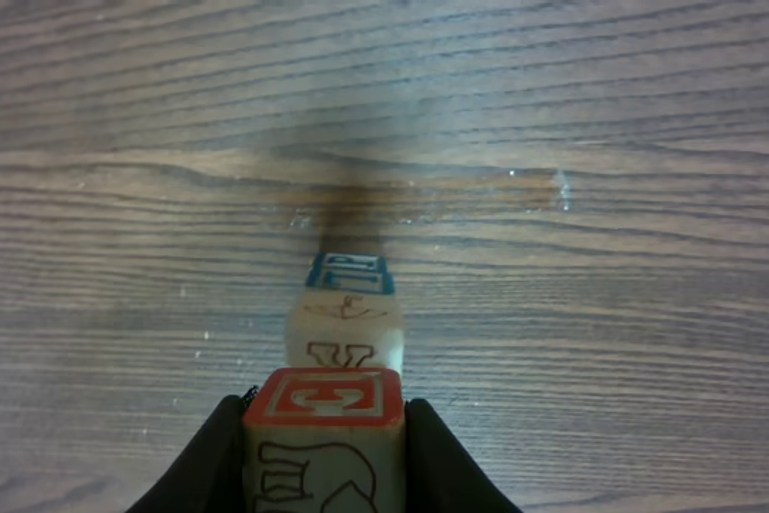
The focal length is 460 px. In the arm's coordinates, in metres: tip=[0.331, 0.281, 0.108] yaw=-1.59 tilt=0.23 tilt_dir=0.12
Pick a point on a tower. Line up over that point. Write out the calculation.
Tower: pixel (348, 308)
Going straight down, the gripper lands at: (339, 424)
Offset right in the image ~ 0.001 m
Offset up in the image ~ 0.012 m
Image right, in the arm's axes = (cos(yaw), sin(yaw)) = (cos(-1.59), sin(-1.59)) = (-0.019, -1.000)
Image up, in the arm's axes = (-sin(yaw), cos(yaw)) = (1.000, -0.019)
Move = offset right * image right + offset up * image up = 0.001 * (-0.019, -1.000) + 0.012 * (1.000, -0.019) = (0.012, -0.001) m
New position = tip + move = (0.331, 0.281) + (0.012, -0.001) = (0.343, 0.280) m
Distance to move = sqrt(0.012**2 + (-0.001)**2) = 0.012 m
Lined up already (within 0.02 m)? 0.012 < 0.02, so yes
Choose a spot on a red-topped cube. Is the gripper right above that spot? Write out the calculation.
Red-topped cube: pixel (322, 396)
Going straight down, the gripper lands at: (339, 424)
Offset right in the image ~ -0.003 m
Offset up in the image ~ 0.009 m
Image right, in the arm's axes = (cos(yaw), sin(yaw)) = (cos(-1.59), sin(-1.59)) = (-0.019, -1.000)
Image up, in the arm's axes = (-sin(yaw), cos(yaw)) = (1.000, -0.019)
Move = offset right * image right + offset up * image up = -0.003 * (-0.019, -1.000) + 0.009 * (1.000, -0.019) = (0.009, 0.003) m
New position = tip + move = (0.331, 0.281) + (0.009, 0.003) = (0.340, 0.284) m
Distance to move = sqrt(0.009**2 + 0.003**2) = 0.009 m
Lined up (within 0.02 m)? 0.009 < 0.02, so yes
